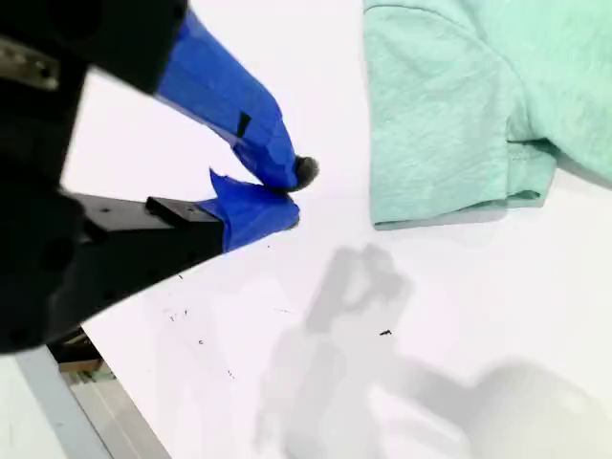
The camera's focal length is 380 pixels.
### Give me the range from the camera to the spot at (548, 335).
approx. 5.0 in

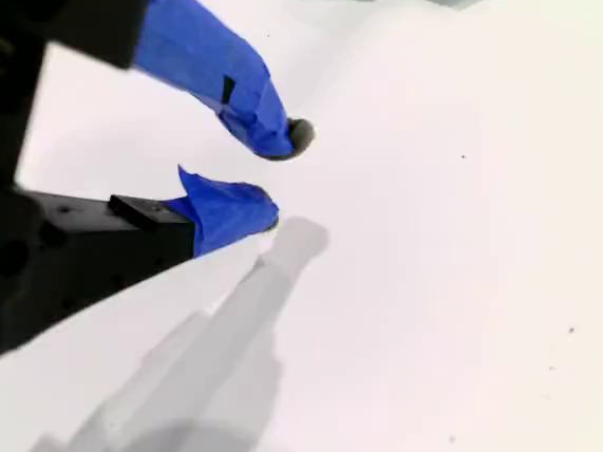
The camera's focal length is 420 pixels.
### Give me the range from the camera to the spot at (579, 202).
approx. 5.2 in

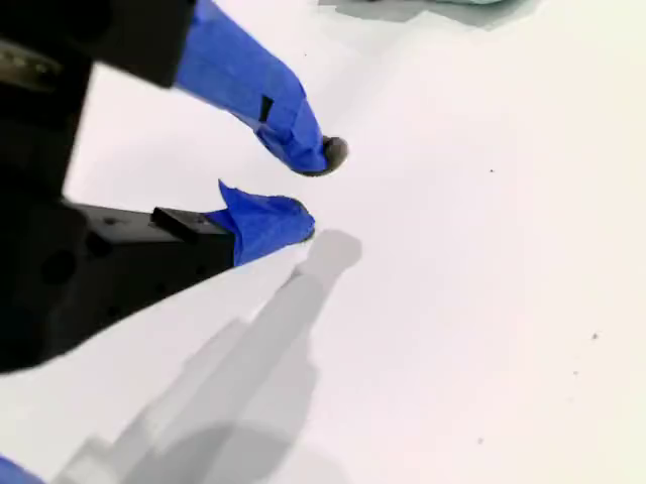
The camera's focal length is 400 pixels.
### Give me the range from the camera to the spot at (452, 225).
approx. 5.6 in

